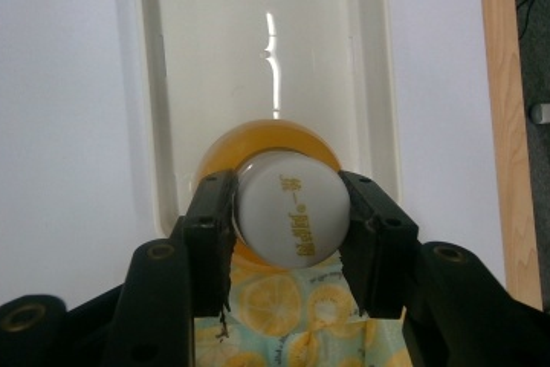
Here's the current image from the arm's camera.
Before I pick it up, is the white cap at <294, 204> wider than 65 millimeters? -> no
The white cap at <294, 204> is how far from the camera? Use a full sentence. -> From the lens, the white cap at <294, 204> is about 88 millimeters away.
